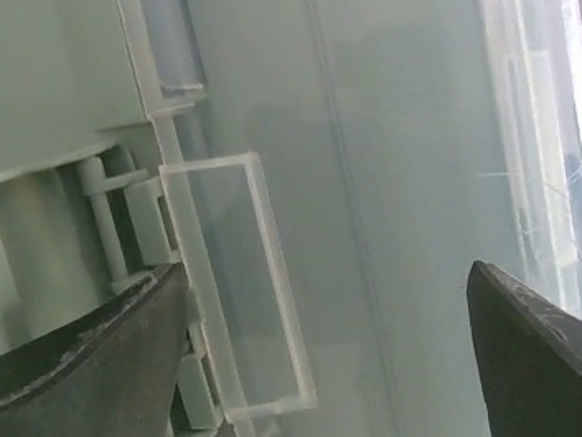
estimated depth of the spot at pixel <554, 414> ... 92 millimeters.
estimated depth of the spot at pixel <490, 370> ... 129 millimeters.
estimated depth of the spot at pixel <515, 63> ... 160 millimeters.
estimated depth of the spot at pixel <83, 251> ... 167 millimeters.
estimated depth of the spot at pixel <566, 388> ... 87 millimeters.
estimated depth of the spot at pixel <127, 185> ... 170 millimeters.
